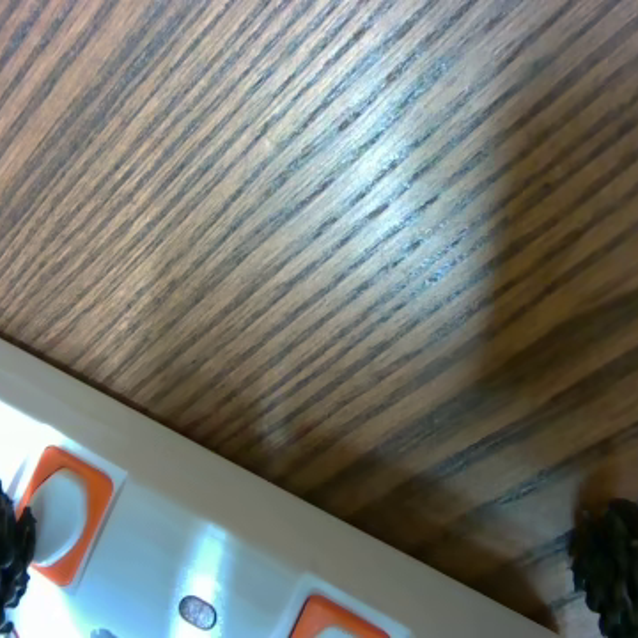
(1) The orange-red switch near x=55, y=507 sideways from the fingers: how far?
[A] 0.047m to the left
[B] 0.047m to the right
Solution: A
(2) find the forward offset of the orange-red switch near x=55, y=507 from the fingertips along the gripper's axis
Report lengths in m.
Solution: 0.006m
